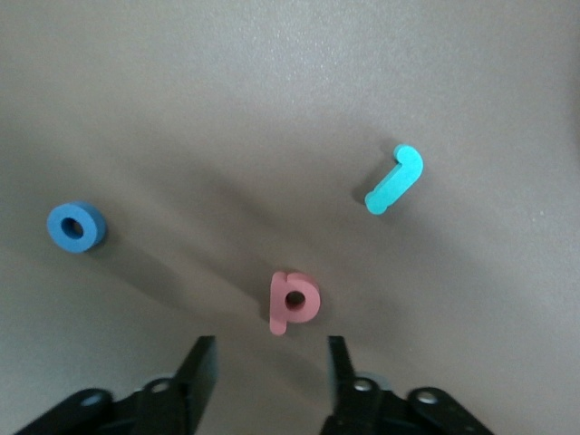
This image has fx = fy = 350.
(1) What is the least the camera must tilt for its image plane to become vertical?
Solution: approx. 73°
